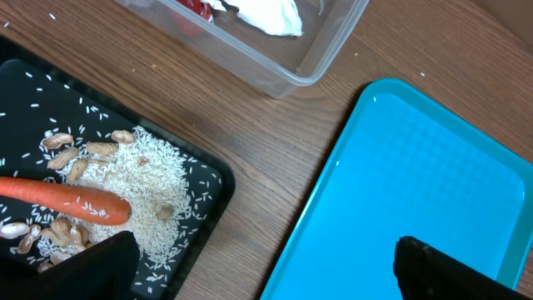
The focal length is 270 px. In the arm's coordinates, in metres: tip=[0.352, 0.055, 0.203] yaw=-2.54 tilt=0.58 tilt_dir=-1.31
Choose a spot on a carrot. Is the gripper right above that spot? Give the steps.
Carrot: pixel (67, 200)
Where the gripper would land: (226, 197)
Error right in the picture ≈ -0.148 m
Error up in the picture ≈ 0.000 m
Picture right, in the arm's axes = (cos(yaw), sin(yaw)) = (cos(-2.54), sin(-2.54)) = (-0.824, -0.566)
Picture up, in the arm's axes = (-sin(yaw), cos(yaw)) = (0.566, -0.824)
Move = error right × picture right + error up × picture up = -0.148 × (-0.824, -0.566) + 0.000 × (0.566, -0.824) = (0.122, 0.084) m
Goal = tip + move = (0.352, 0.055) + (0.122, 0.084) = (0.474, 0.139) m
Length of the move = √(0.122² + 0.084²) = 0.148 m
Lined up (within 0.02 m)? 0.148 ≥ 0.02, so no
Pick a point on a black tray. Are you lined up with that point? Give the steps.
Black tray: pixel (24, 108)
Where the gripper would land: (226, 197)
Error right in the picture ≈ -0.201 m
Error up in the picture ≈ 0.088 m
Picture right, in the arm's axes = (cos(yaw), sin(yaw)) = (cos(-2.54), sin(-2.54)) = (-0.824, -0.566)
Picture up, in the arm's axes = (-sin(yaw), cos(yaw)) = (0.566, -0.824)
Move = error right × picture right + error up × picture up = -0.201 × (-0.824, -0.566) + 0.088 × (0.566, -0.824) = (0.215, 0.041) m
Goal = tip + move = (0.352, 0.055) + (0.215, 0.041) = (0.567, 0.096) m
Length of the move = √(0.215² + 0.041²) = 0.219 m
Lined up (within 0.02 m)? 0.219 ≥ 0.02, so no
